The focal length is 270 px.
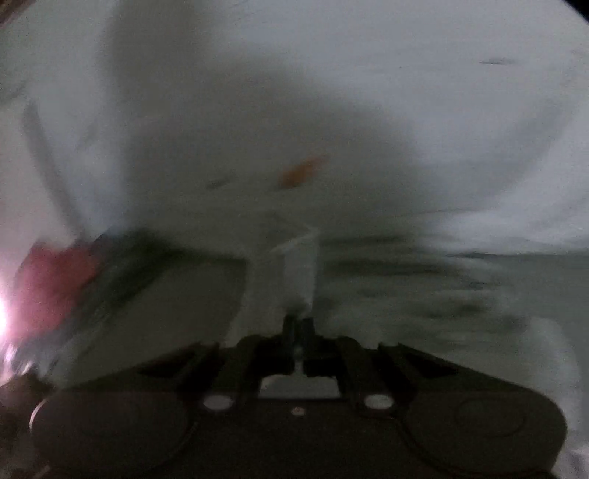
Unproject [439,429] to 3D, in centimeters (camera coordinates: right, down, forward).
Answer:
(2.9, 3.6, 4.3)

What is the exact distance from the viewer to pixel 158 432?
0.137 feet

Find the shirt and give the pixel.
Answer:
[331,92]

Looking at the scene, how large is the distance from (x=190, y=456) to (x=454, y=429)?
0.053m

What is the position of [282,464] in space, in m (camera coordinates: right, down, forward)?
(-0.003, 0.037, 0.038)

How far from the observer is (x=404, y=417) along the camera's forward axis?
0.049 metres

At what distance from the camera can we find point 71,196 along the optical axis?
0.492 meters

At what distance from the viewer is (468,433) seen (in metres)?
0.039

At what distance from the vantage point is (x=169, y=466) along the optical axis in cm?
3.4

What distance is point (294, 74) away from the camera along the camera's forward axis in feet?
0.815

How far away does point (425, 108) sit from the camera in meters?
0.241

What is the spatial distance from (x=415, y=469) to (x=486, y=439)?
18 millimetres

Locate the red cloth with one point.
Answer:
(51,279)

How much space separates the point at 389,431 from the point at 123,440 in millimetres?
55

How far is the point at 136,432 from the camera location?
0.040 m
